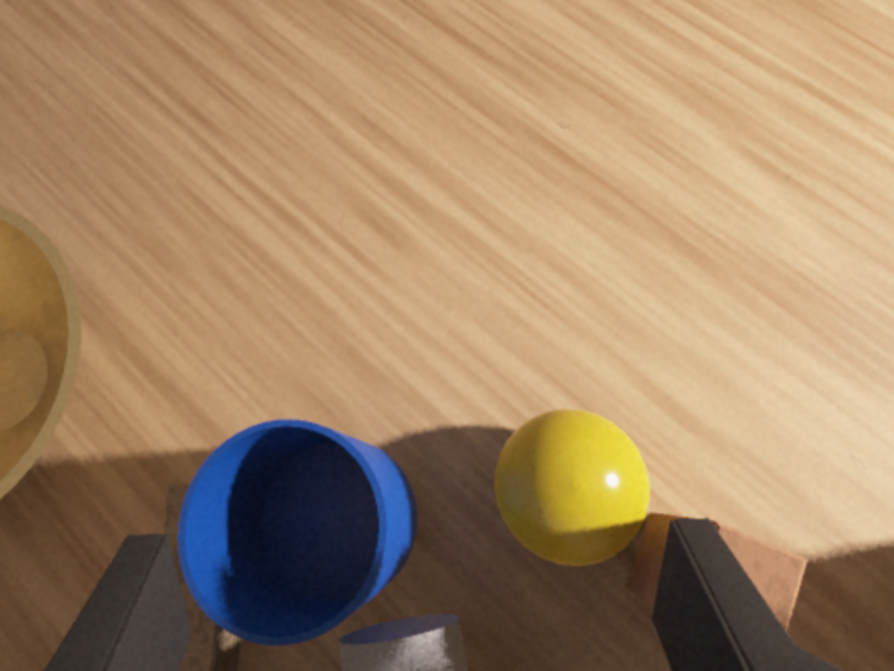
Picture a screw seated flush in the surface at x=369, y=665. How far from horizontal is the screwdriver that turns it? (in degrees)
roughly 69 degrees
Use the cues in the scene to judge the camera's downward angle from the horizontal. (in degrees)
roughly 76 degrees
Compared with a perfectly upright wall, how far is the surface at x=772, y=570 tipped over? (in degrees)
roughly 90 degrees
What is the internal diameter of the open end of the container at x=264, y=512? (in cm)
roughly 4.5 centimeters
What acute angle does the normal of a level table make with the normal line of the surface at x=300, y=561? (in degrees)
roughly 0 degrees
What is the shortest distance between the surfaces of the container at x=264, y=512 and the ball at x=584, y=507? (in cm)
roughly 2.4 centimeters
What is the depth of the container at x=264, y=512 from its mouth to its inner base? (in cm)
roughly 4.8 centimeters
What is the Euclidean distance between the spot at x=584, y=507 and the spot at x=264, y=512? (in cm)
roughly 9.5 centimeters
